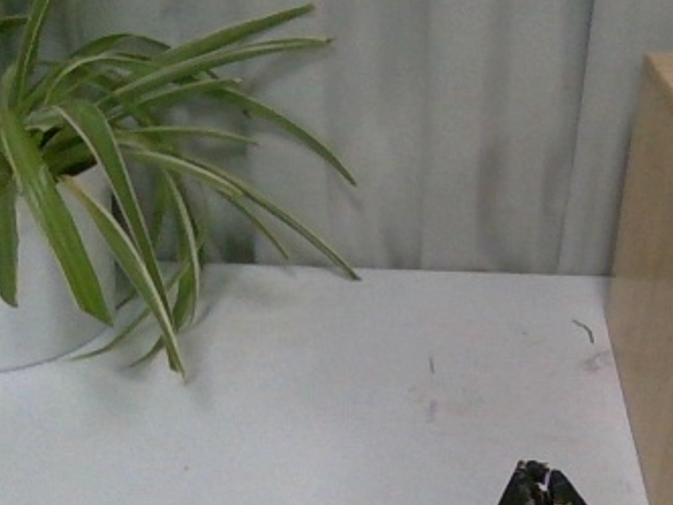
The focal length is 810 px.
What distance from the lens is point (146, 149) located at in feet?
1.80

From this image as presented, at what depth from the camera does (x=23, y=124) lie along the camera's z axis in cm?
51.3

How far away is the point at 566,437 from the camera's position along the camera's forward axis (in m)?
0.50

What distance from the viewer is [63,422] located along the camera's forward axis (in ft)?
1.77

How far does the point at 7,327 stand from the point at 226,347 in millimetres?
143

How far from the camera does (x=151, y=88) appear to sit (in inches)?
24.01

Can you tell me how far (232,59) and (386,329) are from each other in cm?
22.9

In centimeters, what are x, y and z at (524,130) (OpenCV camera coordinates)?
(14.5, -9.4, 61.9)

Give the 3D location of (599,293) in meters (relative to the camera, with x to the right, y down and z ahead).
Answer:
(0.222, 0.034, 0.664)

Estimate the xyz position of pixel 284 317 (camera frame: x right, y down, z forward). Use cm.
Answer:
(-3.9, 5.1, 64.2)

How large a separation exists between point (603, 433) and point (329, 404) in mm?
182

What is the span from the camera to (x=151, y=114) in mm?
622

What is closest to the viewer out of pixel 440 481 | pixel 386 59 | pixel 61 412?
pixel 440 481

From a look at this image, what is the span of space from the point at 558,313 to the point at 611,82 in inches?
7.29

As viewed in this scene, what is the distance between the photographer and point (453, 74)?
604mm

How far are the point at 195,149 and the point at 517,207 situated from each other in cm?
26.2

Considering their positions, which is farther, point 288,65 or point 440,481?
point 288,65

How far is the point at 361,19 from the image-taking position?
604 mm

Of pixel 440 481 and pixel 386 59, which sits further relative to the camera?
pixel 386 59

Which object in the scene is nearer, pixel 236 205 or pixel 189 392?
pixel 189 392

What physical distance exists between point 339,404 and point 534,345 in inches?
6.24

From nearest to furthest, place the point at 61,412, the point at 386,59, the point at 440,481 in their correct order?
the point at 440,481
the point at 61,412
the point at 386,59

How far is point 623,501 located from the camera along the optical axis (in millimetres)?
448
